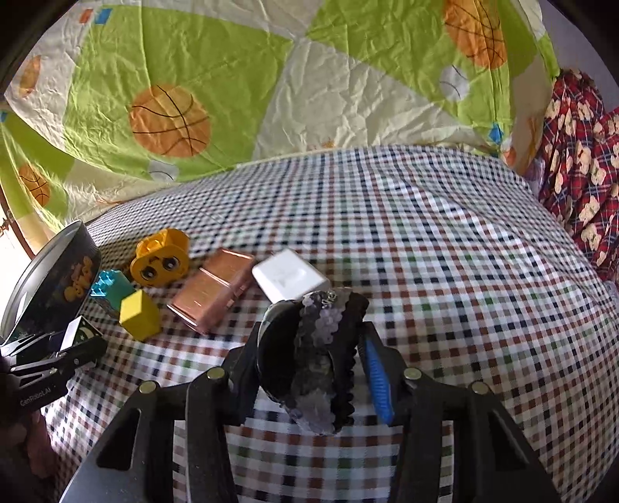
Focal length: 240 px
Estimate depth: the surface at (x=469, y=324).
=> 0.133 meters.
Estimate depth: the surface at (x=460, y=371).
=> 0.113 meters.
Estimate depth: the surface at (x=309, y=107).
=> 0.313 meters.
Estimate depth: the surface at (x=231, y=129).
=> 0.328 meters.
